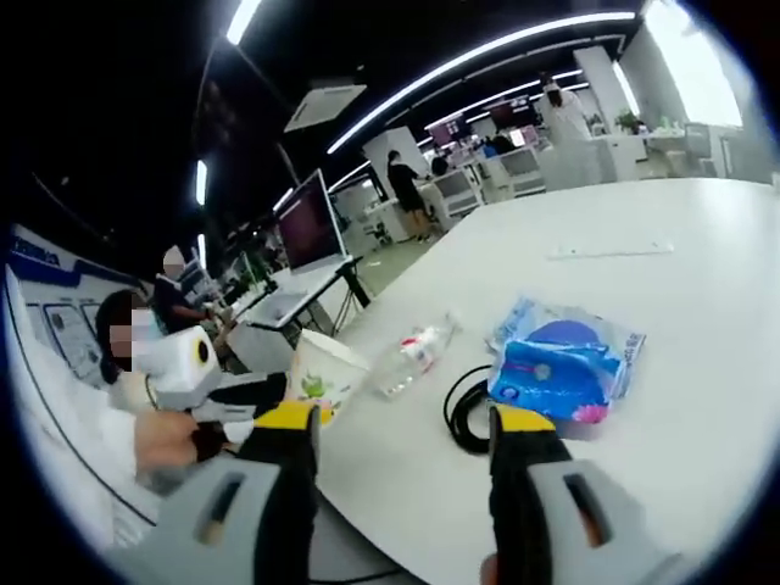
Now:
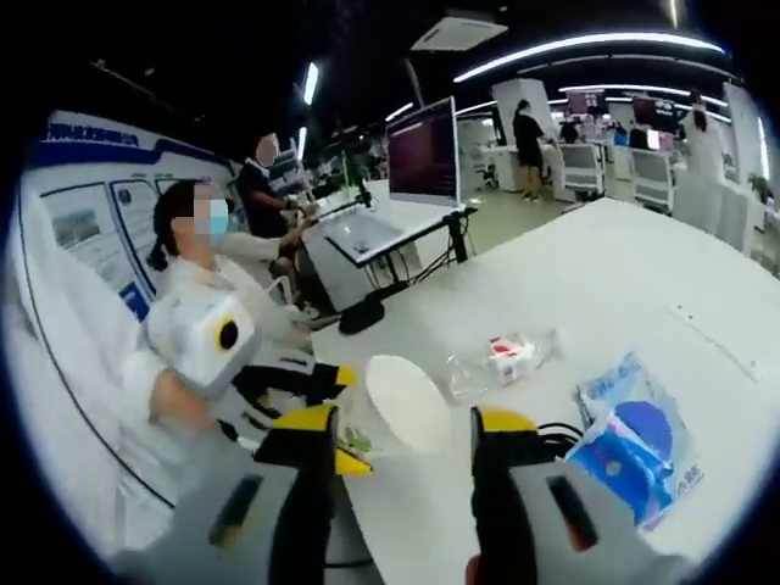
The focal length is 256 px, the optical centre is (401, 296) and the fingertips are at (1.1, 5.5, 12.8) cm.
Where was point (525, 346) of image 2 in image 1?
[426, 331]
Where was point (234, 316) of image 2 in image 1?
[203, 337]
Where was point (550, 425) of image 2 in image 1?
[469, 374]
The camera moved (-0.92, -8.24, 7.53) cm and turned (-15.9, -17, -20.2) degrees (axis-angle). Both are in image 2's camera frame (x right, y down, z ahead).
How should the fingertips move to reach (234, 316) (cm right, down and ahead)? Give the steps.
Match in image 1: (203, 337)
Lens distortion: too large to triangulate
Depth ≈ 15.9 cm
Right of the camera ≈ -12.3 cm
Down from the camera ≈ 1.5 cm
From the fingertips = (right, down, depth) − fingertips = (-12.3, 1.5, 15.9) − (1.1, 5.5, 12.8) = (-13.4, -4.0, 3.1) cm
Is that point where the fingertips would close? no
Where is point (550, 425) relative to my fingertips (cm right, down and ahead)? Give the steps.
Match in image 1: (469, 374)
Lens distortion: too large to triangulate
Depth ≈ 20.8 cm
Right of the camera ≈ 15.5 cm
Down from the camera ≈ 13.5 cm
From the fingertips = (right, down, depth) − fingertips = (15.5, 13.5, 20.8) − (1.1, 5.5, 12.8) = (14.4, 8.0, 8.0) cm
Is that point where the fingertips would close? no
